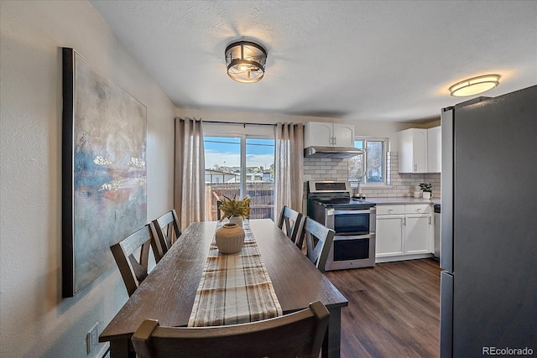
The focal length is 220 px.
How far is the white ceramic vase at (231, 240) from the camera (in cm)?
130.7
